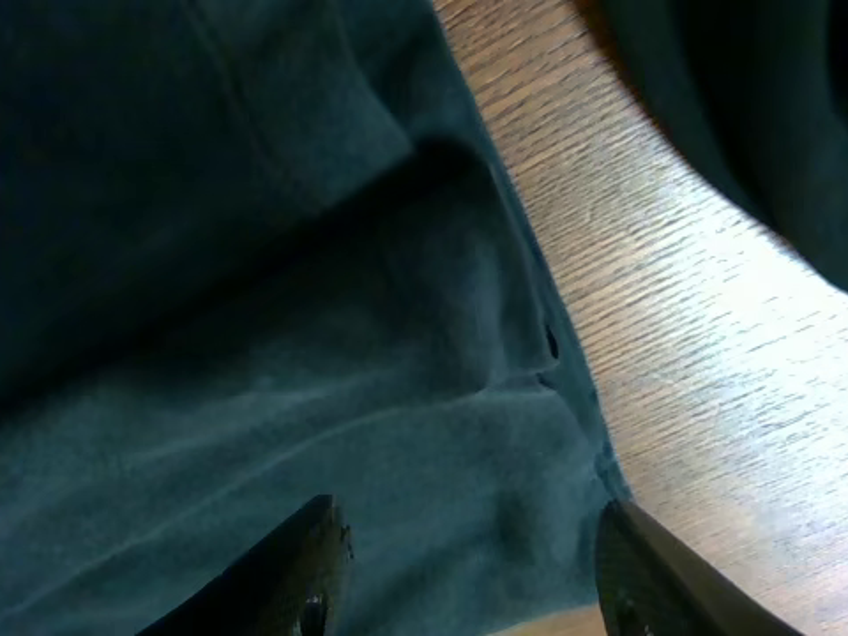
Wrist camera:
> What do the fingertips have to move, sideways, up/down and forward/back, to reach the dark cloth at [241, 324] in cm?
Left: 4.7 centimetres, up: 2.0 centimetres, forward: 3.5 centimetres
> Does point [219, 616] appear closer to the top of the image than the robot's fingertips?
No
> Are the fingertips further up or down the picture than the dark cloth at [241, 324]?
Down
